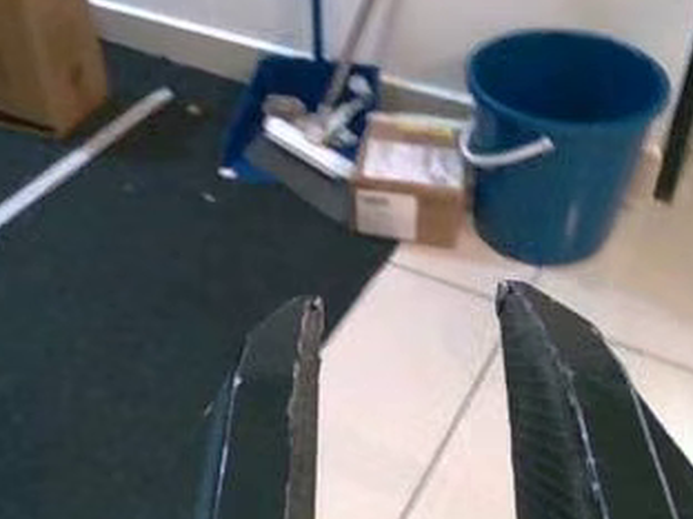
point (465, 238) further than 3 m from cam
no

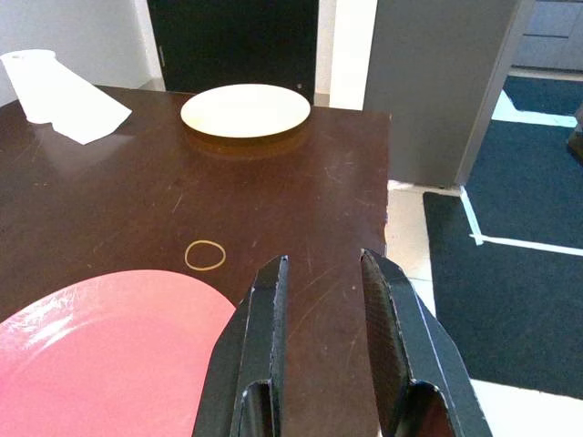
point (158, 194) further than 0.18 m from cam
yes

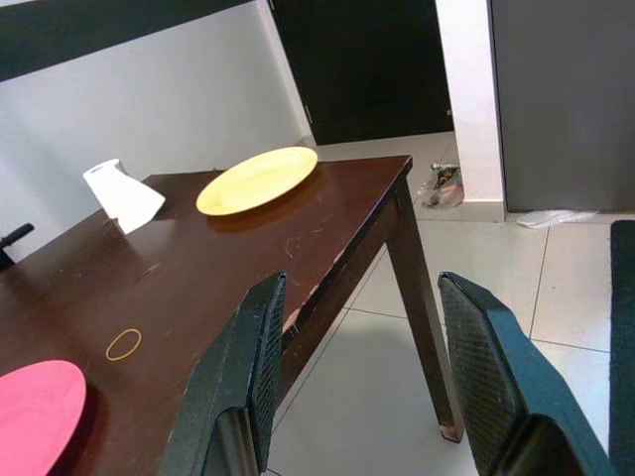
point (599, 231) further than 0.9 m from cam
yes

